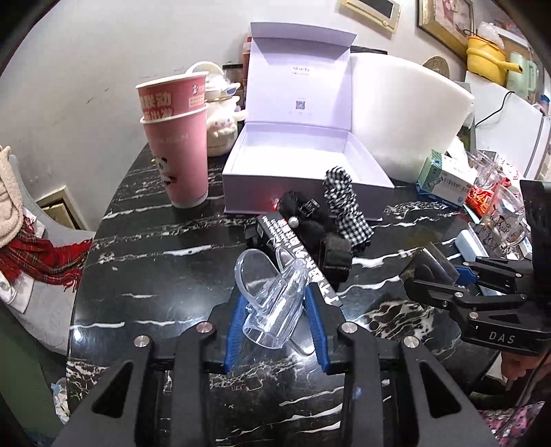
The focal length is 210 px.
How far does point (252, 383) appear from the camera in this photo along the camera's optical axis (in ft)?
0.45

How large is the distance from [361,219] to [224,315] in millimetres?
197

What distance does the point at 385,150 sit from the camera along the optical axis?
13.98 inches

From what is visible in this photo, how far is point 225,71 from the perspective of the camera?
434 mm

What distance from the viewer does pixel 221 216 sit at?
27.1 cm

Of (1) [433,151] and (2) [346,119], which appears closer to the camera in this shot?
(1) [433,151]

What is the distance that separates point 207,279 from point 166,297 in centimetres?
4.8

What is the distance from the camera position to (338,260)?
18.3 centimetres

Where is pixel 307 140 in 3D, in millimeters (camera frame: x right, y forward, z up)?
(68, 415, 195)

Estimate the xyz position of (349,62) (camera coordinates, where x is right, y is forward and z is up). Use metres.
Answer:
(0.168, 0.337, 0.382)

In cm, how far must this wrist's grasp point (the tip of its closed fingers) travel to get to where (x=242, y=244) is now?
11.7

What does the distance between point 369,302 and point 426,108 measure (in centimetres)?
35.5

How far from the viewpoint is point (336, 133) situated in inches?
15.76

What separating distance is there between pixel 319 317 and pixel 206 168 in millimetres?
250

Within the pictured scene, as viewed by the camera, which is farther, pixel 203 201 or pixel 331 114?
pixel 331 114

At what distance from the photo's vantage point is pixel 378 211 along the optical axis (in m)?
0.27

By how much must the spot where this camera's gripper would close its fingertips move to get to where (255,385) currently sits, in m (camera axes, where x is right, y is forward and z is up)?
(-0.015, 0.004, -0.086)

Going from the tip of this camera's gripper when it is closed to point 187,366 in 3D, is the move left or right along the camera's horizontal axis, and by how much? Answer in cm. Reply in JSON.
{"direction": "left", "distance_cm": 2.9}

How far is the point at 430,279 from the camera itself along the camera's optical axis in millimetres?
132

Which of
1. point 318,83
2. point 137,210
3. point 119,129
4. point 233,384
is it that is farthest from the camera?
point 119,129

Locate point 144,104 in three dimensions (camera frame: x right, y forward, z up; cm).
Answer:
(-14.0, 16.4, 13.8)

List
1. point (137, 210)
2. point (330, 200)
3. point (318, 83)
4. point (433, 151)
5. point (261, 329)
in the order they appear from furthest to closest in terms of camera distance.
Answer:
point (318, 83) → point (433, 151) → point (137, 210) → point (330, 200) → point (261, 329)

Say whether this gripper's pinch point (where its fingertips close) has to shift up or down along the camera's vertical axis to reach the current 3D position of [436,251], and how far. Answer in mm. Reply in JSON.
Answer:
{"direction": "up", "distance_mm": 19}

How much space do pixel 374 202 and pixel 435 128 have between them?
232 mm

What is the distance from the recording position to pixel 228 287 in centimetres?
19.8

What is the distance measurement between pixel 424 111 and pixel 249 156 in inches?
13.92

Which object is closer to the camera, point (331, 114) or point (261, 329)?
point (261, 329)
